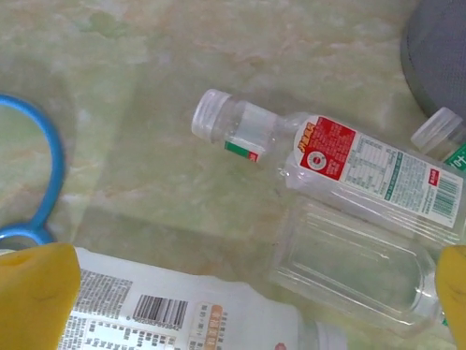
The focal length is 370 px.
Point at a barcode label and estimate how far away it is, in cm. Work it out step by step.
Pixel: (160, 312)
Endpoints: (136, 306), (184, 316)
Span in pixels = sqrt((184 - 136)^2 + (316 - 306)^2) = 49 px
Actual span ≈ 2.7 cm
Distance from the camera = focal length * actual span / span in pixels = 370 * 2.7 / 49 = 20.4 cm
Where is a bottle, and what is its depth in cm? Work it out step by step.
Pixel: (403, 191)
Endpoints: (318, 198), (348, 126)
Span in pixels = sqrt((348 - 318)^2 + (198 - 126)^2) = 78 px
Actual span ≈ 5.6 cm
Distance from the camera = focal length * actual span / span in pixels = 370 * 5.6 / 78 = 26.6 cm
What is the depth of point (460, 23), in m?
0.274
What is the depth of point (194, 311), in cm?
20.8
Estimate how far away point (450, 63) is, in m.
0.294
